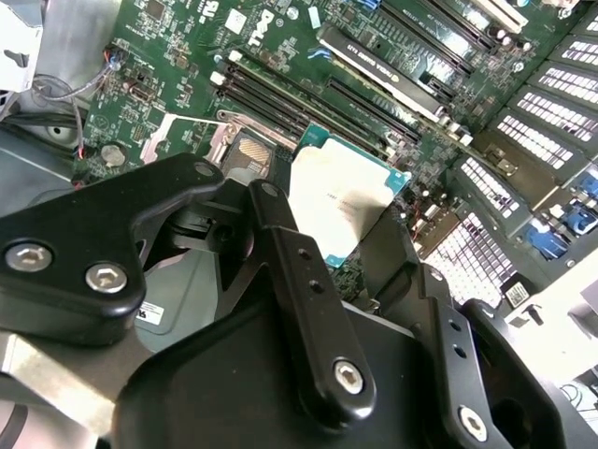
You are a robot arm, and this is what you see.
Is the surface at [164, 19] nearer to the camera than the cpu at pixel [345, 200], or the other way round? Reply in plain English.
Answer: Closer: the cpu at pixel [345, 200]
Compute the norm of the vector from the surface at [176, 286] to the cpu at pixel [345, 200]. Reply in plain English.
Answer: 0.205 m
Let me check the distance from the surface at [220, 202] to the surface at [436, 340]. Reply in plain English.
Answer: Close to 0.068 m.
